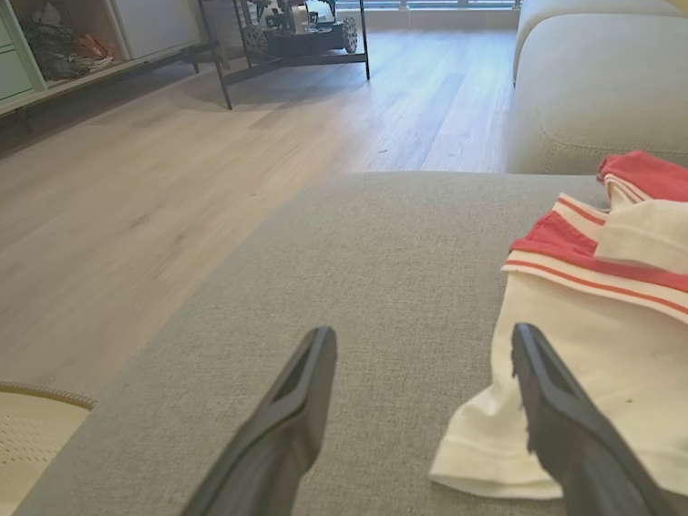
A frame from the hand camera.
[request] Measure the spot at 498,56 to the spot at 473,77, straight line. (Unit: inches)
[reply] 14.7in
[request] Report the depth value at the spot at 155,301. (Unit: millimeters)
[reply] 909mm
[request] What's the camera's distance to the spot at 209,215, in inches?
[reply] 45.1in
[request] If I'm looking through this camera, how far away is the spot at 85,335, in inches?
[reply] 33.6in
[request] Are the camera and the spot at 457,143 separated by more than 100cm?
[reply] yes
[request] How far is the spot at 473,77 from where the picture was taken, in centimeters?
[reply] 185.6cm
